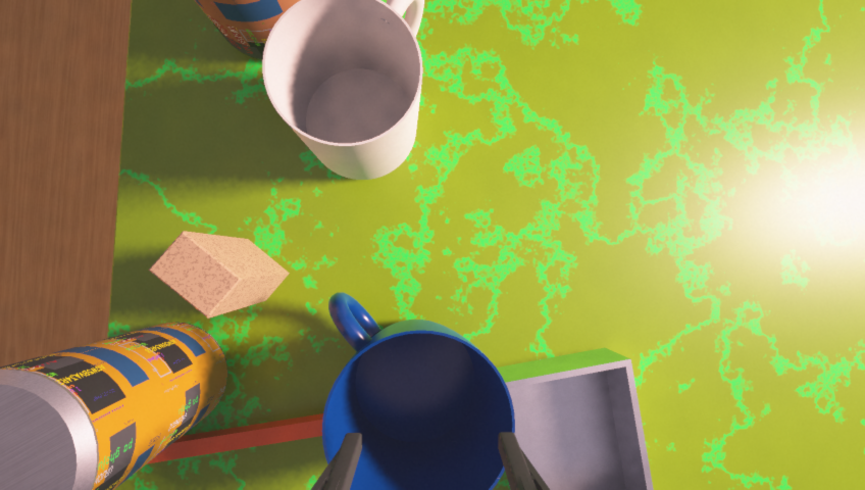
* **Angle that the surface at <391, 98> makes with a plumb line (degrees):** 90 deg
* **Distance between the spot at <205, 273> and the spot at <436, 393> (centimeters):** 15.6 centimetres
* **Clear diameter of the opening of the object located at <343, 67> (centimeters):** 7.1 centimetres
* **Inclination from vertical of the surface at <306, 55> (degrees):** 0 deg
